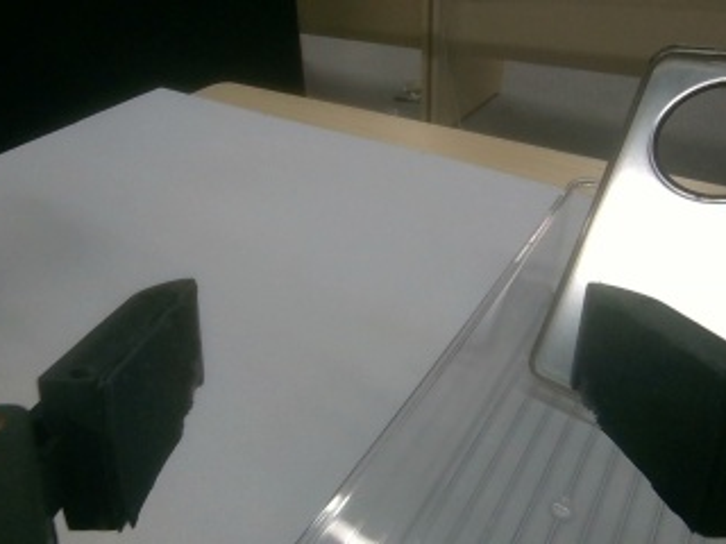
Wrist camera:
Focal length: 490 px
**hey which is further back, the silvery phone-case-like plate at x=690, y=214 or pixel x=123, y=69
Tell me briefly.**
Pixel x=123, y=69, by depth.

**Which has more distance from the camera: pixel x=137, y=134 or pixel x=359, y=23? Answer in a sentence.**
It would be pixel x=359, y=23.

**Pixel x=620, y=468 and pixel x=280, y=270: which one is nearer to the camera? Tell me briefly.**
Going with pixel x=620, y=468.

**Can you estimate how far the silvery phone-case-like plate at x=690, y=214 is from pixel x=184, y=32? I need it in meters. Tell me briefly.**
Best guess: 1.34 m.

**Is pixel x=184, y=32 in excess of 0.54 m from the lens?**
Yes.

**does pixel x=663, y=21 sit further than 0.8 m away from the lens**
Yes.

